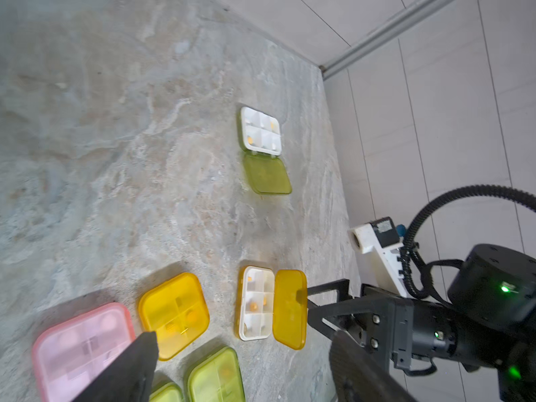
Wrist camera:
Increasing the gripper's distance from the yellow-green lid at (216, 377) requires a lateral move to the right.
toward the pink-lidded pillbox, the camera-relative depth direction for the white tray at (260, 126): closer
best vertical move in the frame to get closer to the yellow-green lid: down
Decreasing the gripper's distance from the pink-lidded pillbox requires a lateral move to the left.
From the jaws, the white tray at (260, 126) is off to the right as seen in the photo.
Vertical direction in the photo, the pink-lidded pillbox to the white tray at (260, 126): up.
